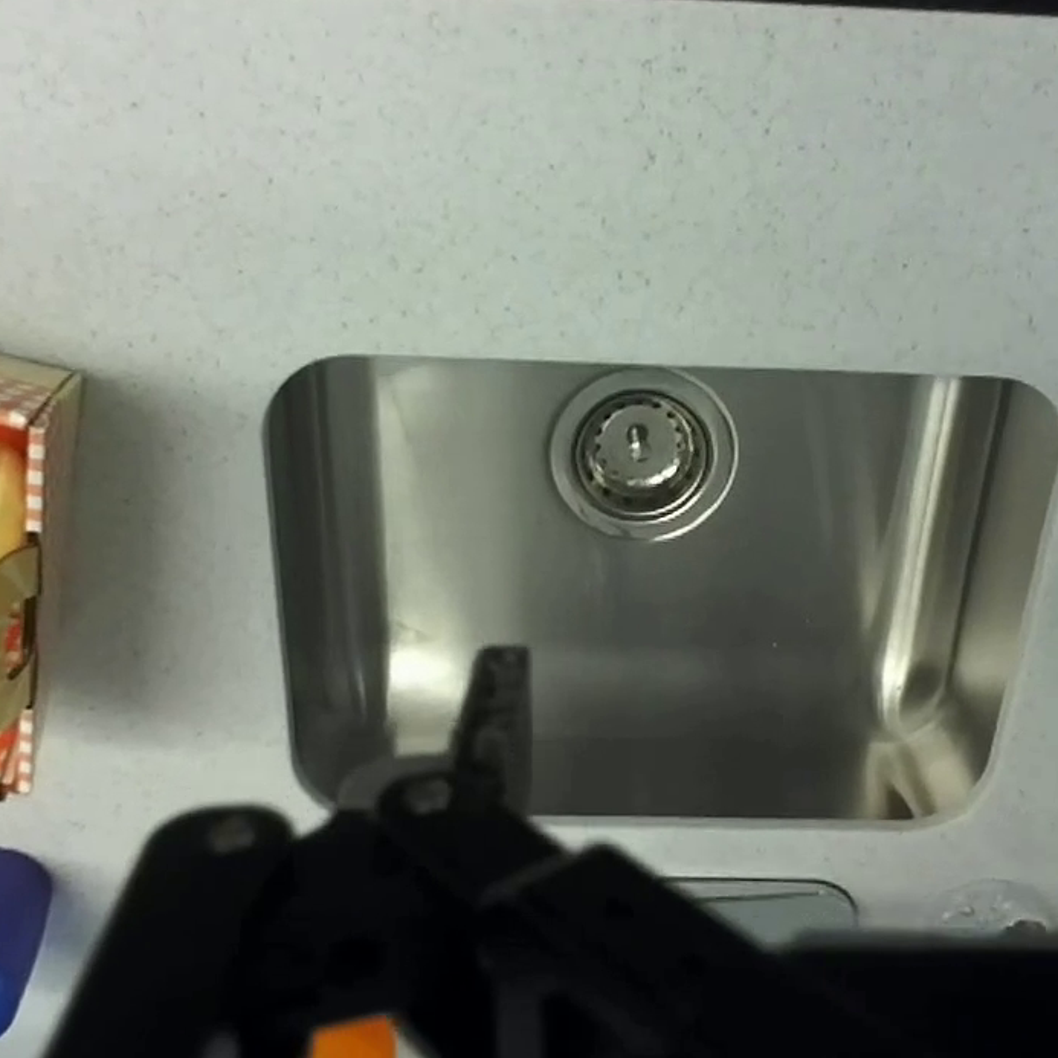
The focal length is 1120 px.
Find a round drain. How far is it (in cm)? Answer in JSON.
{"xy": [643, 434], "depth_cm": 70.6}
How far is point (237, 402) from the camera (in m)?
0.514
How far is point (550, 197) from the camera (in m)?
0.478
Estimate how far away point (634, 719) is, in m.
0.758
